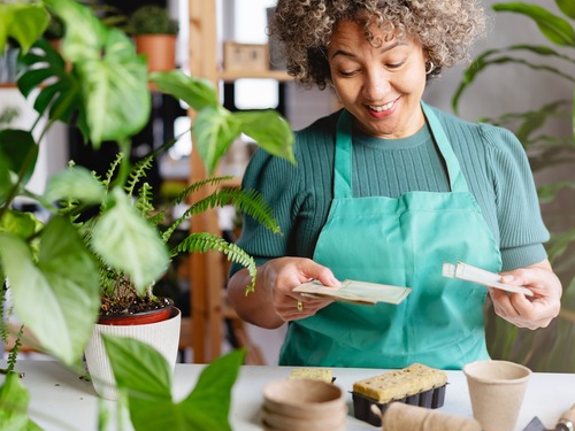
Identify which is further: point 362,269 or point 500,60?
point 500,60

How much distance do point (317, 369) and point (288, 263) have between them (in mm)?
230

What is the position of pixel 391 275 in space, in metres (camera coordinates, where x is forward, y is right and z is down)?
(1.55, 0.21, 0.12)

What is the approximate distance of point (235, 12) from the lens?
5.08 m

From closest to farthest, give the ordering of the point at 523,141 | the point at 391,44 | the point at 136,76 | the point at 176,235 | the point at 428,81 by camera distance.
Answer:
the point at 136,76, the point at 391,44, the point at 428,81, the point at 523,141, the point at 176,235

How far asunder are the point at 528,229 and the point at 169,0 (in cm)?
365

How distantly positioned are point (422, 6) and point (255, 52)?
167 cm

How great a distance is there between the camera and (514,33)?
2736 mm

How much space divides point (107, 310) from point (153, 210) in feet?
0.61

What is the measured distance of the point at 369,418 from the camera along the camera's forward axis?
3.54ft

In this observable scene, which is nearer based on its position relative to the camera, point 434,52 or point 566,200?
point 434,52

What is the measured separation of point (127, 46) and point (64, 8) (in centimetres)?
7

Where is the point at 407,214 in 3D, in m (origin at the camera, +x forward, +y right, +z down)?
(1.57, 0.24, 0.00)

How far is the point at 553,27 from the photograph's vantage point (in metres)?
2.33

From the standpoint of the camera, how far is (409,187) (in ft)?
5.36

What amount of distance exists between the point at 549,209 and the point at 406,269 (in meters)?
1.40

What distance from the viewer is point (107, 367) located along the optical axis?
115cm

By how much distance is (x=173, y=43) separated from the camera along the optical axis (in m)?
3.16

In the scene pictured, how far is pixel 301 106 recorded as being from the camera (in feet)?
14.9

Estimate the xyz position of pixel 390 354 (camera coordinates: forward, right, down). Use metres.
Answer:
(1.54, 0.20, 0.27)

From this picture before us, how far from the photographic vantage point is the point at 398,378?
1.12 metres

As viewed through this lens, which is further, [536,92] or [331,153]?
[536,92]

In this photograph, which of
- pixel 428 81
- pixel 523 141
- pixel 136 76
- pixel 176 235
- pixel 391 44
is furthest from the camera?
pixel 176 235
